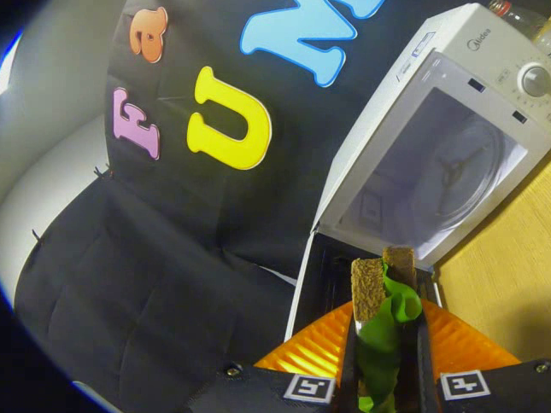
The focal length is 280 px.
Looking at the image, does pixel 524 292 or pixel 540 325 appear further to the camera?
pixel 524 292

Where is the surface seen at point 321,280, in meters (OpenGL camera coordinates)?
(0.049, -0.099, -0.317)

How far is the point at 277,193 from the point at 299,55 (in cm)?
48.6

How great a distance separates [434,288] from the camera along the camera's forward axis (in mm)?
358

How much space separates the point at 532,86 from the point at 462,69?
8.0 centimetres

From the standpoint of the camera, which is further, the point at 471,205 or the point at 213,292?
the point at 213,292

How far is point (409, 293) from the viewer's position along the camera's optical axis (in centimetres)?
10.9

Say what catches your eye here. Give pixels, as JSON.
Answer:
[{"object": "open microwave", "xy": [448, 130]}]

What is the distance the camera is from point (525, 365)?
44 millimetres

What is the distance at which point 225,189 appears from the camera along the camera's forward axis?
99.3 cm

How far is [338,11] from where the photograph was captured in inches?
18.39

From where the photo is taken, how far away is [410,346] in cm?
9.4

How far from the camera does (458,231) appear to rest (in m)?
0.352

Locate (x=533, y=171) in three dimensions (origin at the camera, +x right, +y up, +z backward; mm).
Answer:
(344, 55, -258)

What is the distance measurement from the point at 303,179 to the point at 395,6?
23.44 inches

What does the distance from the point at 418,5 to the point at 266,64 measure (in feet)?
1.311

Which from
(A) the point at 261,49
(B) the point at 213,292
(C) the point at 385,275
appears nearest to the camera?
(C) the point at 385,275

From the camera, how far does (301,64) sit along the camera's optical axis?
1.970 ft
